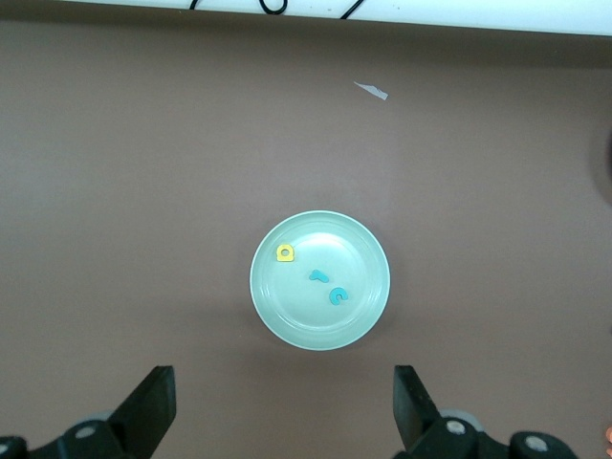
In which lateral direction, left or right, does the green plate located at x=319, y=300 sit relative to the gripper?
right
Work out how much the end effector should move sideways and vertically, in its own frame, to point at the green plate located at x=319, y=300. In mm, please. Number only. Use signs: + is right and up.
[25, -68]
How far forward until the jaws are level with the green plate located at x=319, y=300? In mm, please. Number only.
372
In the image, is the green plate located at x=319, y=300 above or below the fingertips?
above
